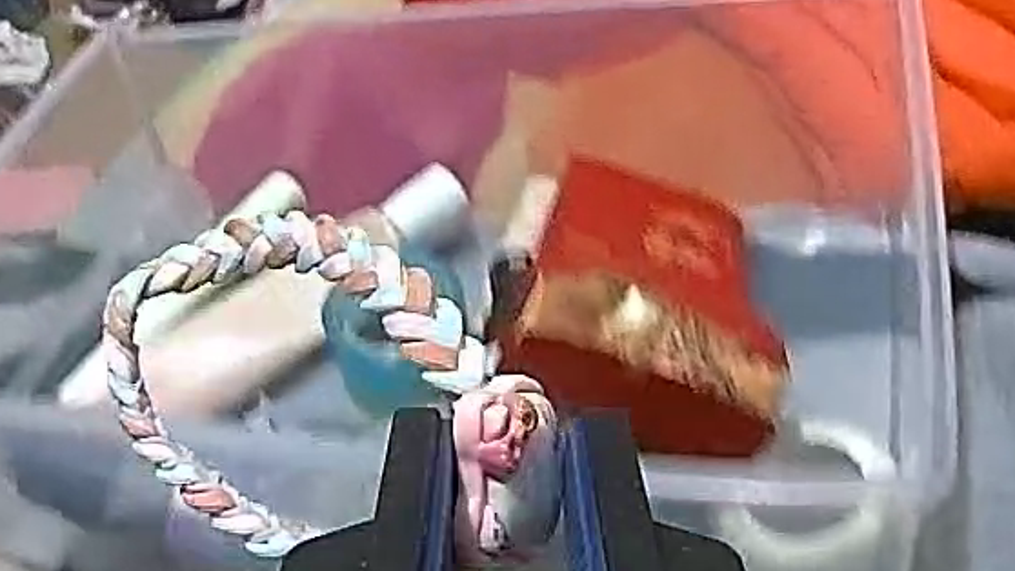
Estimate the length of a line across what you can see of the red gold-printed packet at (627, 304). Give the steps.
Actual span ≈ 5.5 cm
Endpoints: (528, 272), (787, 358)
Apparent span = √((787 − 528)² + (358 − 272)²) = 273 px
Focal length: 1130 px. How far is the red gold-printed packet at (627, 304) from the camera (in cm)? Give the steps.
Distance = focal length × actual span / apparent span = 1130 × 5.5 / 273 = 22.8 cm
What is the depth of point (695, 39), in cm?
30.1
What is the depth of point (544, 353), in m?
0.21
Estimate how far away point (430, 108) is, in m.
0.34
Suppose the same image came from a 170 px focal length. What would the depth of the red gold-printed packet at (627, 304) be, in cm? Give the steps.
Distance = focal length × actual span / apparent span = 170 × 5.5 / 273 = 3.4 cm
